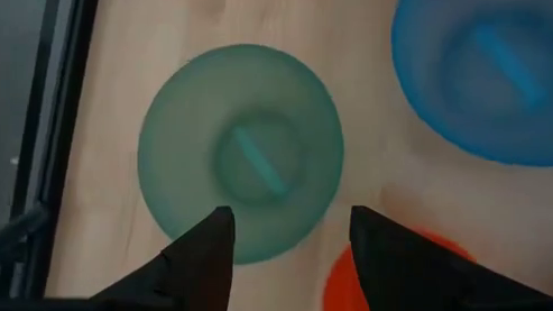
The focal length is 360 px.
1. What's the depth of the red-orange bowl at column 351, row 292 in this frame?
0.296 m
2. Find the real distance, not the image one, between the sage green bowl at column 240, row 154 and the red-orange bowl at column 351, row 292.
0.155 m
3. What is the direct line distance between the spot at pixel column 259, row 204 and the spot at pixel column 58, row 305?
0.299 m
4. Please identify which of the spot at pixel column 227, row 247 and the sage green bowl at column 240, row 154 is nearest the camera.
the spot at pixel column 227, row 247
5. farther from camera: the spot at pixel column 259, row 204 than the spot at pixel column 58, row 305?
yes
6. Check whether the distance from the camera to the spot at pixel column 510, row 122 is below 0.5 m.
yes
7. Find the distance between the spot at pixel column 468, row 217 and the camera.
0.287 m
